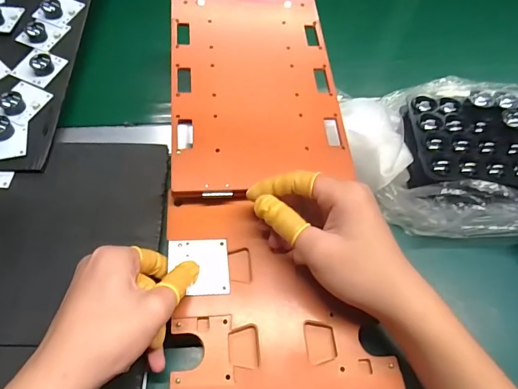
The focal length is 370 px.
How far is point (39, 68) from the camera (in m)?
0.41
